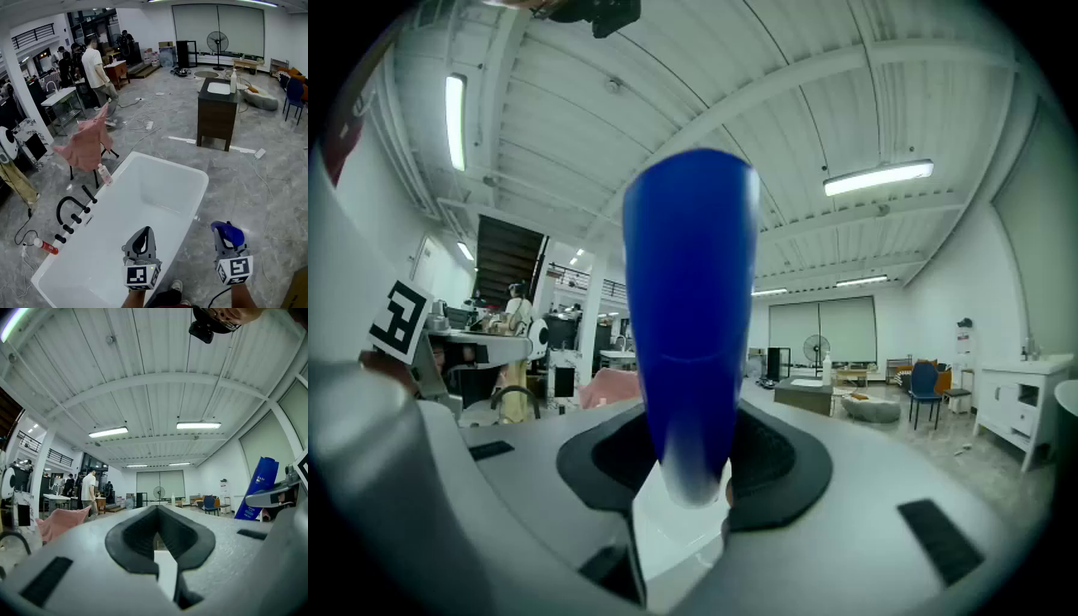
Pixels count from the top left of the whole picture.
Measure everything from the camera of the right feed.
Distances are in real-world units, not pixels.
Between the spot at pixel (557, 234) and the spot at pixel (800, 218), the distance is 390 centimeters.
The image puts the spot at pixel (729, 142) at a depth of 136 centimeters.
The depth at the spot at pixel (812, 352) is 473 centimeters.
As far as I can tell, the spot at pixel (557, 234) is 255 centimeters from the camera.
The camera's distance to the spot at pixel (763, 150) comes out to 139 centimeters.
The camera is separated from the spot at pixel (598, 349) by 323 centimeters.
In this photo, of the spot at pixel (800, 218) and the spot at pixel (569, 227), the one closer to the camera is the spot at pixel (800, 218).
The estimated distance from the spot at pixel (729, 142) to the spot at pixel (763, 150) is 34 centimeters.
